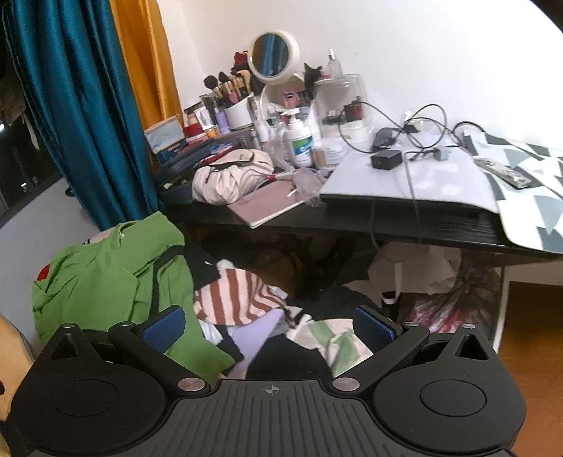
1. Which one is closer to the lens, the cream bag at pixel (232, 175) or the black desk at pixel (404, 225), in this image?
The black desk is closest.
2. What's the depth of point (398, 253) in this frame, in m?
0.780 metres.
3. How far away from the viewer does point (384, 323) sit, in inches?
Its depth is about 3.8 inches.
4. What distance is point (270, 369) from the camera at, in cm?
The camera is 41.8 centimetres from point (270, 369).
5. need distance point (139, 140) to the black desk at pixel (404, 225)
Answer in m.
My estimate is 0.794 metres.
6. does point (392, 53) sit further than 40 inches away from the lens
No
